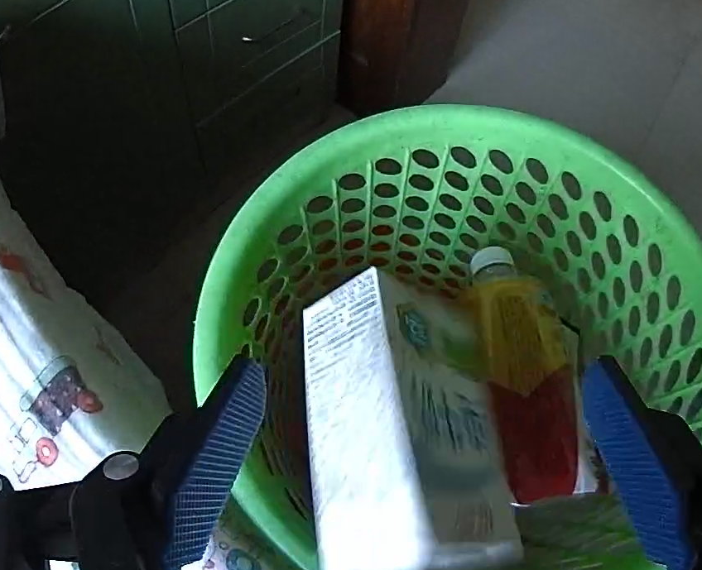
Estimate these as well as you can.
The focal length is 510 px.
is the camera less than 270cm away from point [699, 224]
yes

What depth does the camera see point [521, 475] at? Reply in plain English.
It's roughly 22.2cm from the lens.

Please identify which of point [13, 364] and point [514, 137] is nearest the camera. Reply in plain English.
The nearer one is point [13, 364].

